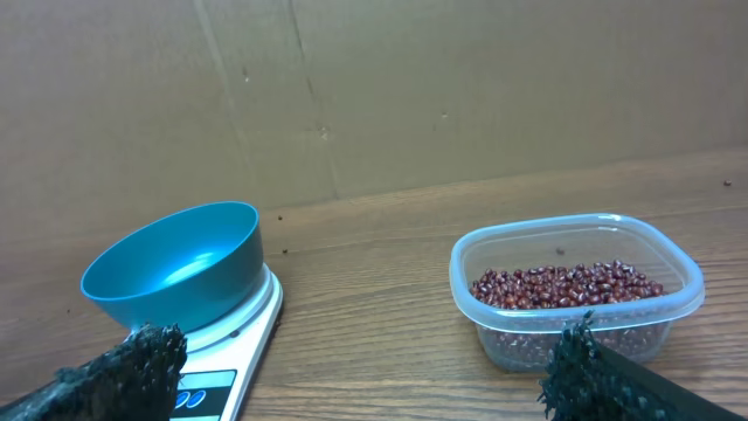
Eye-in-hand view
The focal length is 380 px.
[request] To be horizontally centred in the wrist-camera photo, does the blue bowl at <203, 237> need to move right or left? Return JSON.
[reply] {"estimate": "right"}
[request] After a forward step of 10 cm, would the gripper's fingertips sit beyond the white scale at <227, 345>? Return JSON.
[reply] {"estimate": false}
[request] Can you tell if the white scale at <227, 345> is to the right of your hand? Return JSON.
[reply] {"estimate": false}
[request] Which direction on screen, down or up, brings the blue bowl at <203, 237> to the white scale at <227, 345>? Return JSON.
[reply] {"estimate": "down"}
